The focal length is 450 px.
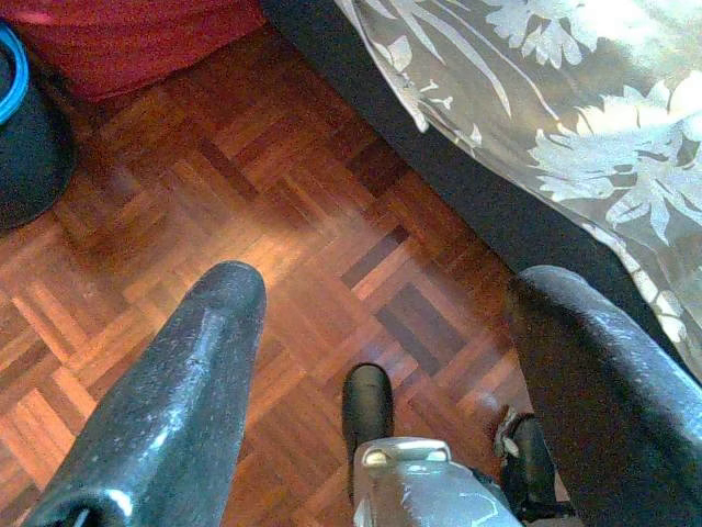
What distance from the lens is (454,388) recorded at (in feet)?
2.13

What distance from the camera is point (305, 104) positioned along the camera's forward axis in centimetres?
71.9

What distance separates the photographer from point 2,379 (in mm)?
626

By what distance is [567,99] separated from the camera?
12.91 inches

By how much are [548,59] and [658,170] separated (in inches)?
4.47

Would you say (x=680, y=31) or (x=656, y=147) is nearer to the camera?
(x=680, y=31)

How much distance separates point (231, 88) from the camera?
72.1cm

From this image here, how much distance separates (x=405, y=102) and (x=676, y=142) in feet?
0.86

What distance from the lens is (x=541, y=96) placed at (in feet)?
1.12

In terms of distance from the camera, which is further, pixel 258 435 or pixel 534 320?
pixel 258 435

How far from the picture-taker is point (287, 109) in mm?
717

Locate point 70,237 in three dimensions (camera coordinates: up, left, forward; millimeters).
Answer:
(35, 428, 668)

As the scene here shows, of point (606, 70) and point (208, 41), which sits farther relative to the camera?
point (208, 41)

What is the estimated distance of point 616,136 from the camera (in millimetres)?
320

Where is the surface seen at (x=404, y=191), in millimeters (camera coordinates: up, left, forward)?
(110, -82, 698)

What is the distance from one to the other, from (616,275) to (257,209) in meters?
0.49

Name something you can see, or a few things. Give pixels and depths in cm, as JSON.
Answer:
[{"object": "wooden floor", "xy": [199, 199], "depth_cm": 68.5}]

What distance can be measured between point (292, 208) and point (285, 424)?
0.32 meters
